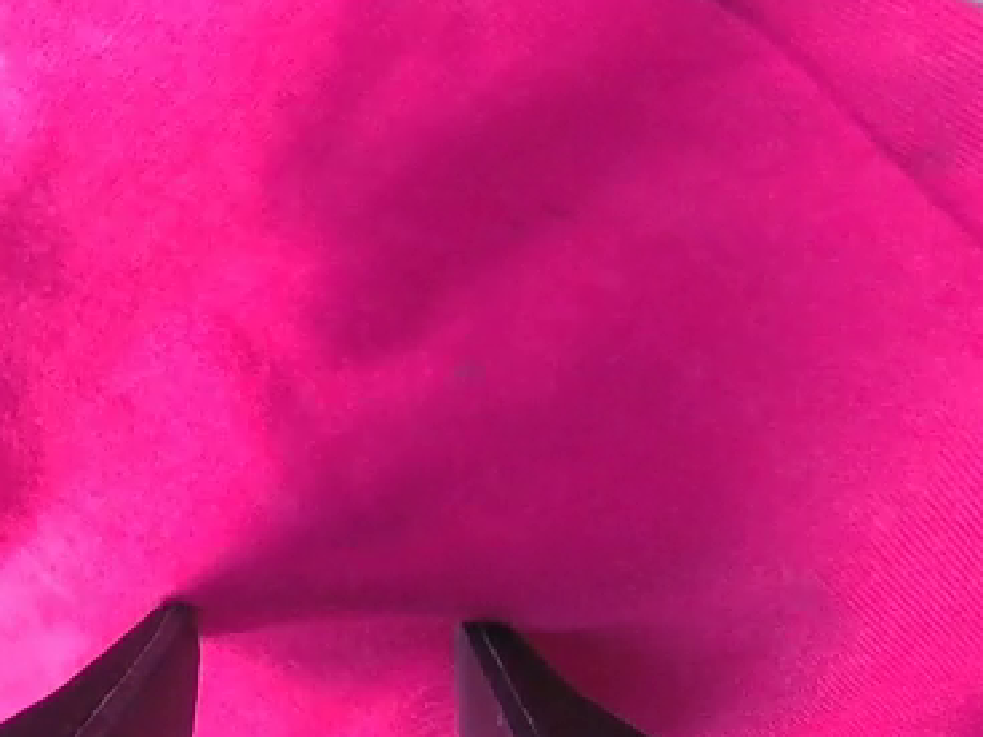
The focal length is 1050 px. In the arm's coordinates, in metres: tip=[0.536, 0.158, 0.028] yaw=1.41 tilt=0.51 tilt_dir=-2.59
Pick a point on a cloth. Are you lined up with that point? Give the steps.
Cloth: at (353, 249)
Where the gripper would land: (328, 619)
Offset right in the image ≈ 0.004 m
Offset up in the image ≈ 0.054 m
Image right, in the arm's axes = (cos(yaw), sin(yaw)) = (cos(1.41), sin(1.41)) = (0.160, 0.987)
Image up, in the arm's axes = (-sin(yaw), cos(yaw)) = (-0.987, 0.160)
Move = offset right × image right + offset up × image up = 0.004 × (0.160, 0.987) + 0.054 × (-0.987, 0.160) = (-0.053, 0.013) m
New position = tip + move = (0.536, 0.158) + (-0.053, 0.013) = (0.483, 0.171) m
Distance to move = √((-0.053)² + 0.013²) = 0.055 m
Lined up (within 0.02 m)? 0.055 ≥ 0.02, so no
